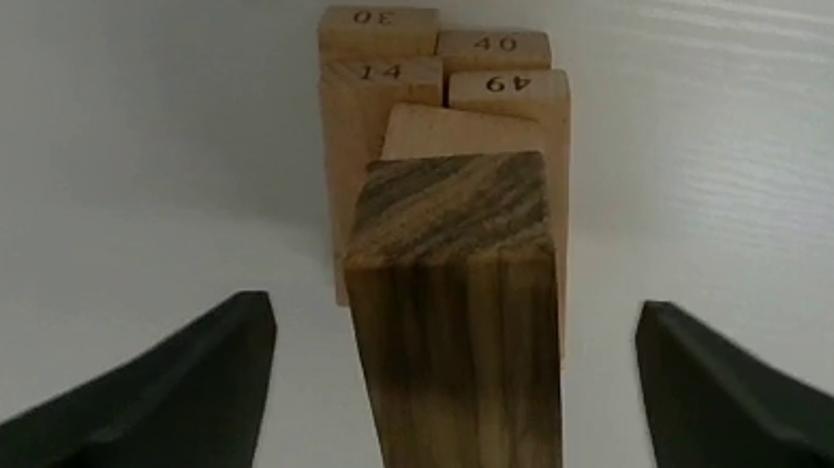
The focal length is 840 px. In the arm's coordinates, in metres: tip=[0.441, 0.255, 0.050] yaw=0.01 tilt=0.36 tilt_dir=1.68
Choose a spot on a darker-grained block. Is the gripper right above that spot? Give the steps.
Darker-grained block: pixel (454, 372)
Spot straight below the gripper: (448, 311)
Offset right in the image ≈ 0.002 m
Offset up in the image ≈ 0.008 m (as if seen from straight overhead; perspective puts the point's pixel below the landing spot)
Image right, in the arm's axes = (cos(yaw), sin(yaw)) = (cos(0.01), sin(0.01)) = (1.000, 0.010)
Image up, in the arm's axes = (-sin(yaw), cos(yaw)) = (-0.010, 1.000)
Move = offset right × image right + offset up × image up = 0.002 × (1.000, 0.010) + 0.008 × (-0.010, 1.000) = (0.002, 0.008) m
Goal = tip + move = (0.441, 0.255) + (0.002, 0.008) = (0.443, 0.263) m
Distance to move = √(0.002² + 0.008²) = 0.008 m
Lined up (within 0.02 m)? 0.008 < 0.02, so yes
